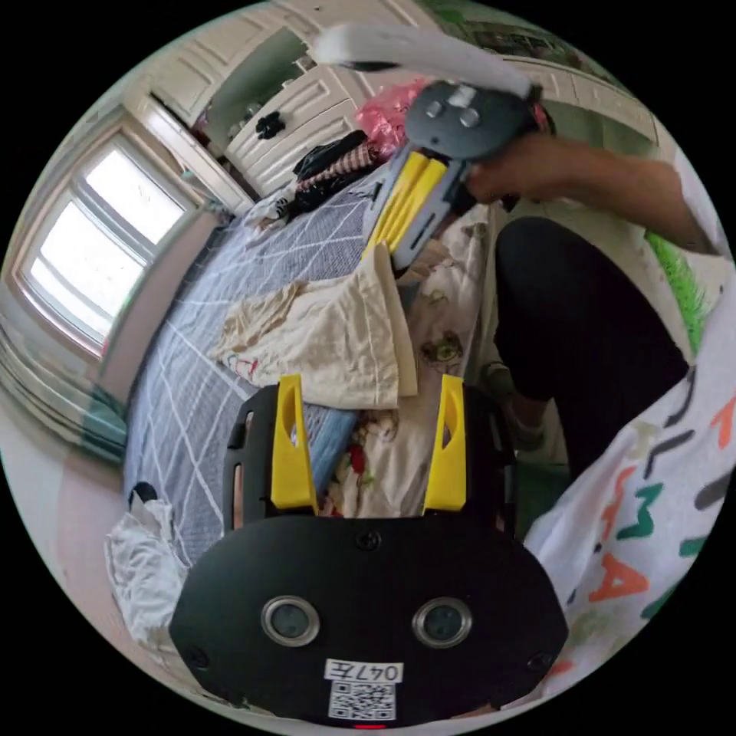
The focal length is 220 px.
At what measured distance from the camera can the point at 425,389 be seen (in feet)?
0.73

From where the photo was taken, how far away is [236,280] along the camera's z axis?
649mm

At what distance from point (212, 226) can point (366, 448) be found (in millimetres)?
2304

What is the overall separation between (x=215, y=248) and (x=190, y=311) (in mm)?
933

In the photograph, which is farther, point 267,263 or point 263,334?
point 267,263

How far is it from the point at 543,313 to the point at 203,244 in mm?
2318

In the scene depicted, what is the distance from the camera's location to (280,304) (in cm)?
37.0

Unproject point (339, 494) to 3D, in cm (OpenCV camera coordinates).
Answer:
(-3.3, 12.4, 20.2)

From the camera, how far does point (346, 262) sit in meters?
0.37

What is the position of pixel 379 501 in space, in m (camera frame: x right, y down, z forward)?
(0.009, 0.125, 0.192)

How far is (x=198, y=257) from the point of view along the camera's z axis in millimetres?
1347

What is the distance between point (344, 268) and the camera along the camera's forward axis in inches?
14.12

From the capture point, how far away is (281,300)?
37.2cm

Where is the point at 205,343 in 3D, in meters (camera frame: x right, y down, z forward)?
(-0.526, -0.098, 0.560)

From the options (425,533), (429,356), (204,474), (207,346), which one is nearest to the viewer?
(425,533)

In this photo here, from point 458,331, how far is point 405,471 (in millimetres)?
168

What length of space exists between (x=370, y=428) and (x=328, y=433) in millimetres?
45

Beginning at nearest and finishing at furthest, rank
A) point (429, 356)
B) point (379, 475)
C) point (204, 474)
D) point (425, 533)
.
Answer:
point (425, 533) < point (379, 475) < point (429, 356) < point (204, 474)

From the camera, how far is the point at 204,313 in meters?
0.71

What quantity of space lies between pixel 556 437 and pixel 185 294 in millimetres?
2272

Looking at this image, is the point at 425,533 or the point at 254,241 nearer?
the point at 425,533

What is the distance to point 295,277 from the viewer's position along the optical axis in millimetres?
431
